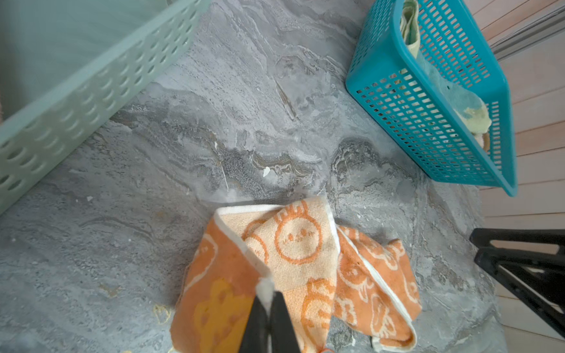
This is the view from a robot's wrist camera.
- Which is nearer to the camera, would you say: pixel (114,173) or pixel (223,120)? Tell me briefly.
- That would be pixel (114,173).
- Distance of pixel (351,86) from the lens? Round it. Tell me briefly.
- The depth is 34 centimeters.
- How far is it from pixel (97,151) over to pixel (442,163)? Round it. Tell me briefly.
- Close to 48 centimeters.
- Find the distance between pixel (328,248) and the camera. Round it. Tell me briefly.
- Its depth is about 22 centimeters.
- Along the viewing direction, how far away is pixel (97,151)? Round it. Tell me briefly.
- About 16 centimeters.
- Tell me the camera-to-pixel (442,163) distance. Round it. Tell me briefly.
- 39 centimeters from the camera.
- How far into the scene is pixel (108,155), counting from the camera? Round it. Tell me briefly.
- It's about 17 centimeters away.
